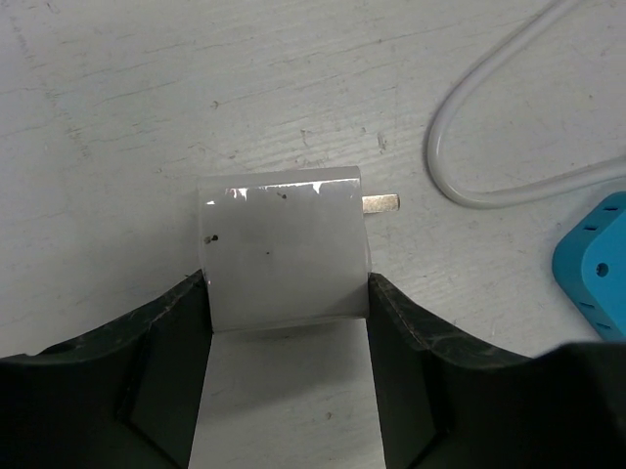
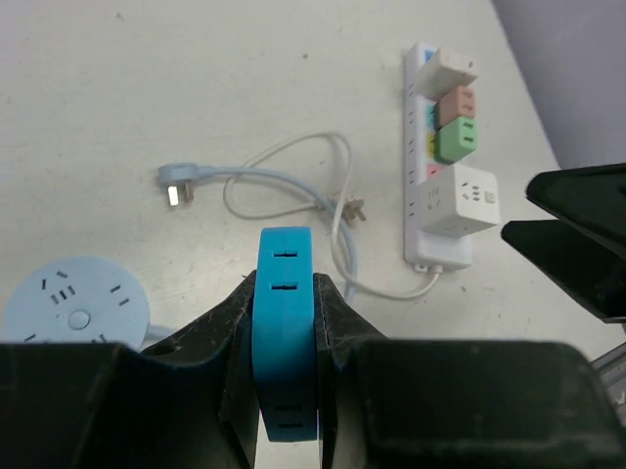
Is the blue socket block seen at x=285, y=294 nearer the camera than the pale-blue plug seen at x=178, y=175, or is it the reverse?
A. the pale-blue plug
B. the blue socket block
B.
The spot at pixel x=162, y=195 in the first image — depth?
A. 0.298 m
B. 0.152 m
B.
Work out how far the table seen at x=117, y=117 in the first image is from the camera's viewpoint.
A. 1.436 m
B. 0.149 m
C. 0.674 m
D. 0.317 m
B.
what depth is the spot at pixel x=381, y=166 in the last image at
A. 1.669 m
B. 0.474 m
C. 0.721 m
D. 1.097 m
B.
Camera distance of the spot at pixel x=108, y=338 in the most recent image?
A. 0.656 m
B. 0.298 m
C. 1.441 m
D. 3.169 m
B.
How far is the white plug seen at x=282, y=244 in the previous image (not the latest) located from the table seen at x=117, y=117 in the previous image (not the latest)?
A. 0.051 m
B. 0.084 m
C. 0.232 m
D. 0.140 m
B.
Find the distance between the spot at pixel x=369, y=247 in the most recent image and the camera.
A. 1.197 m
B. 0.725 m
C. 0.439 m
C.
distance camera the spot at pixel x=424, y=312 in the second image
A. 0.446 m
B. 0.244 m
A.
